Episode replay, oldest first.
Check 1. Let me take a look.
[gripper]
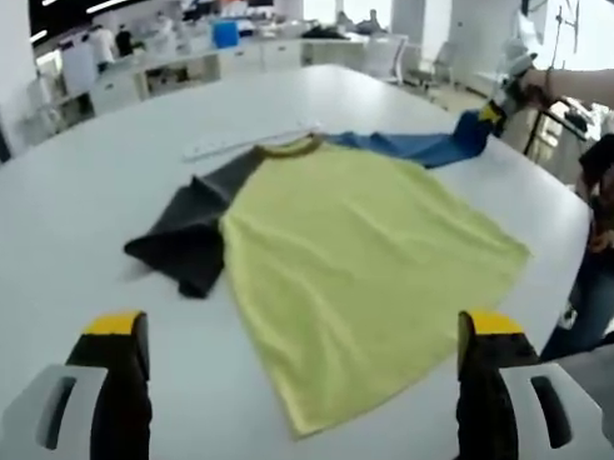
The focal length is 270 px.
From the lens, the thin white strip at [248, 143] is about 48.8 cm away.
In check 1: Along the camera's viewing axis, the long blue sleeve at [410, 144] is 48.8 cm out.
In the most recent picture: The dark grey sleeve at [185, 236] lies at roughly 28.6 cm from the camera.
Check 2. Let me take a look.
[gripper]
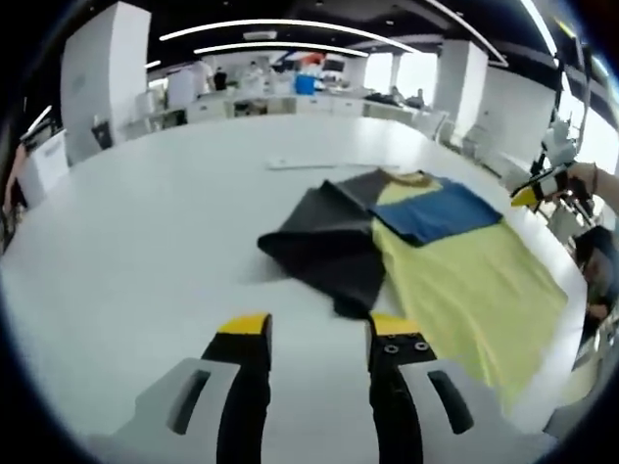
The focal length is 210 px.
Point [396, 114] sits 244.5 cm from the camera.
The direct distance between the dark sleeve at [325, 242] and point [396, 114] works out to 307.7 cm.
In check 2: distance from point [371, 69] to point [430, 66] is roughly 220.0 cm
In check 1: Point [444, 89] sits 358.9 cm from the camera.
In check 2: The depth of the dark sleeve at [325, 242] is 19.7 cm.
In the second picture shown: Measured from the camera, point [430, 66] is 322.2 cm away.
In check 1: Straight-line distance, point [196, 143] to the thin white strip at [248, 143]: 11.5 cm.
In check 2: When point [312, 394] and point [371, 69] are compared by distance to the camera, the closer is point [312, 394].
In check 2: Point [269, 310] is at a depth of 16.1 cm.
